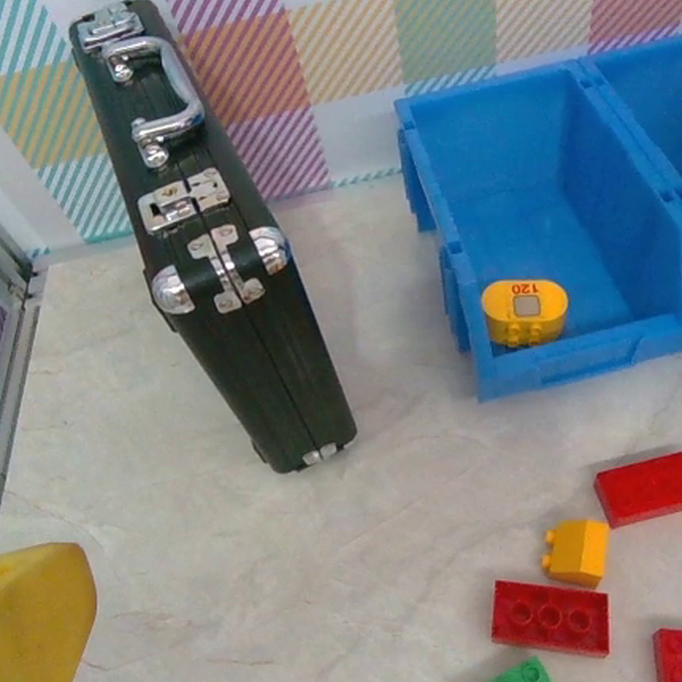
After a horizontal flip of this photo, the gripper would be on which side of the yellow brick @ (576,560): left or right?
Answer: Right
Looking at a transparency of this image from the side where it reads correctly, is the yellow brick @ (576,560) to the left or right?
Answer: Right
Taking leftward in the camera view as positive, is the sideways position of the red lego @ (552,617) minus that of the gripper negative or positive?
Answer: Negative
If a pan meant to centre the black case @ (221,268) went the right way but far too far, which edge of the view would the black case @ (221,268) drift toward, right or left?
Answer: Right
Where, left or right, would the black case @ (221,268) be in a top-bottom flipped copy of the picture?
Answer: Left
